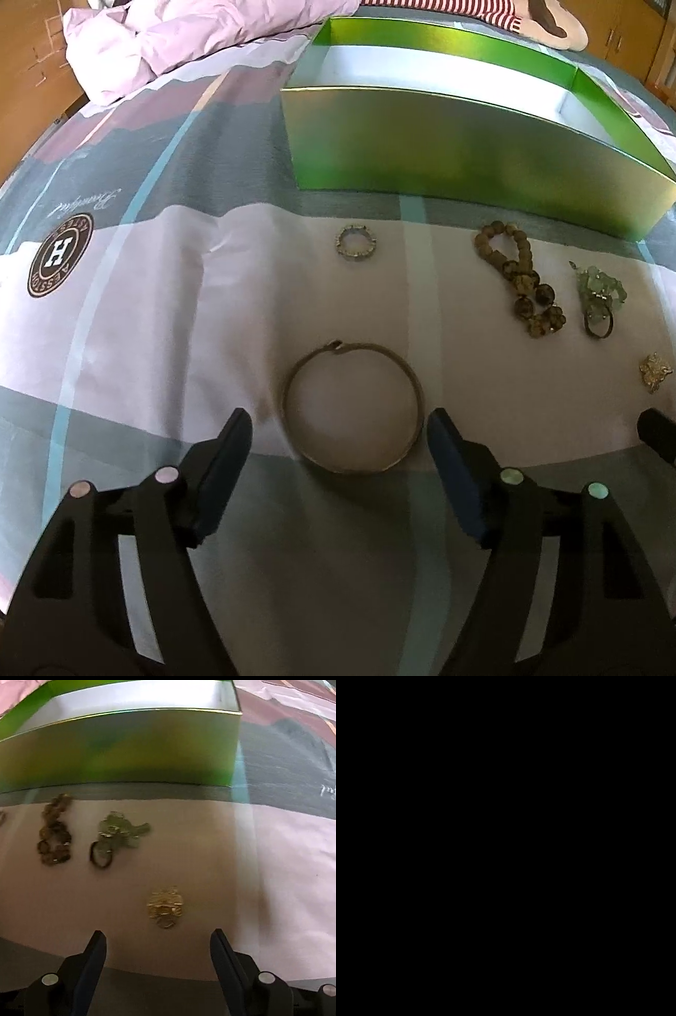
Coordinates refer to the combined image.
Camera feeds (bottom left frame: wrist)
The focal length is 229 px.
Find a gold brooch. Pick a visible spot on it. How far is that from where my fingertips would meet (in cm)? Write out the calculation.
Where the fingertips would meet: pixel (162, 939), depth ≈ 12.9 cm
Gold brooch: pixel (165, 910), depth ≈ 13.0 cm
Ahead = object depth − fingertip depth = 13.0 − 12.9 = 0.1 cm
Right of the fingertips ≈ 0.2 cm
Down from the fingertips ≈ -1.7 cm
Total distance = √(ahead² + right² + down²) = √(0.1² + 0.2² + (-1.7)²) = 1.7 cm
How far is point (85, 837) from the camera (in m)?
0.170
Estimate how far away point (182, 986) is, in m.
0.120
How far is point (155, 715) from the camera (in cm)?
12.6
